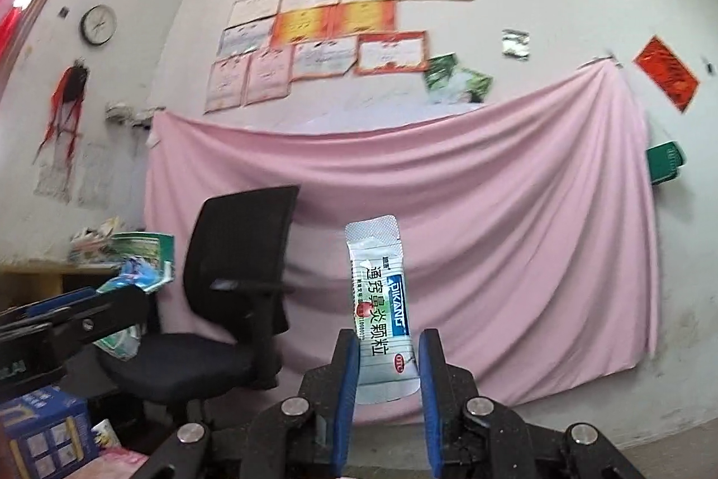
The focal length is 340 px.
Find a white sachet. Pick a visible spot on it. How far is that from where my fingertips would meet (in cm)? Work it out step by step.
Where the fingertips would meet: pixel (388, 350), depth ≈ 12.9 cm
White sachet: pixel (384, 303), depth ≈ 13.3 cm
Ahead = object depth − fingertip depth = 13.3 − 12.9 = 0.4 cm
Right of the fingertips ≈ -0.2 cm
Down from the fingertips ≈ -1.8 cm
Total distance = √(ahead² + right² + down²) = √(0.4² + (-0.2)² + (-1.8)²) = 1.9 cm
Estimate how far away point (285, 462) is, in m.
0.060
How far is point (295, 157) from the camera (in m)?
1.098
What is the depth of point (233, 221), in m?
1.041
